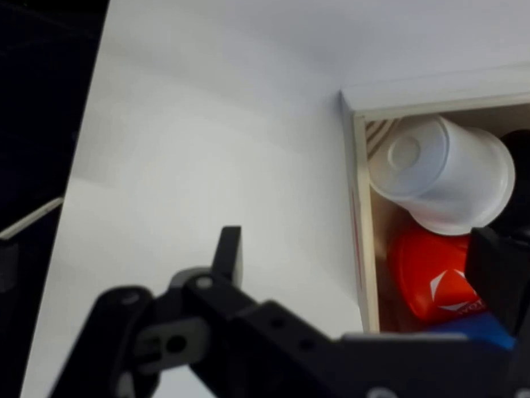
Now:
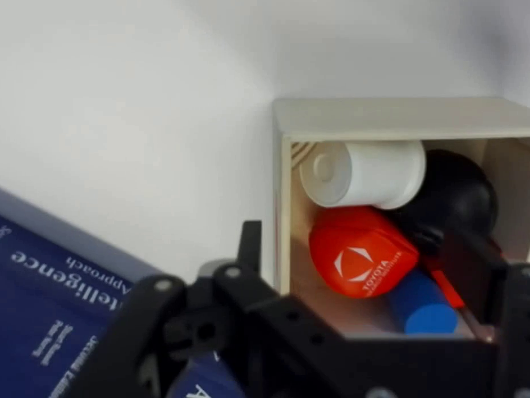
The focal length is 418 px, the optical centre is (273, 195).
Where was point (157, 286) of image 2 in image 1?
on the gripper
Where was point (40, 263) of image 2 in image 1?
out of view
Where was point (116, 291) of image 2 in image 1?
out of view
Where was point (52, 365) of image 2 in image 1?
out of view
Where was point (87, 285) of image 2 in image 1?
out of view
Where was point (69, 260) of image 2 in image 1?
out of view
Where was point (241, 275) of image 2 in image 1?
on the gripper
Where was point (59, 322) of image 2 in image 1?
out of view
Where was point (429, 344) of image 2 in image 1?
on the gripper
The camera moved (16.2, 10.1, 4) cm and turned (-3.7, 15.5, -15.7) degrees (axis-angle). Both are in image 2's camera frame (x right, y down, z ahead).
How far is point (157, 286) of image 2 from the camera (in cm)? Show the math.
Same point in image 1: it moves with the camera, so can't triangulate
Depth ≈ 11.1 cm
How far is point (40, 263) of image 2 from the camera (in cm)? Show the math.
Same point in image 1: out of view, so can't triangulate
Depth ≈ 23.1 cm
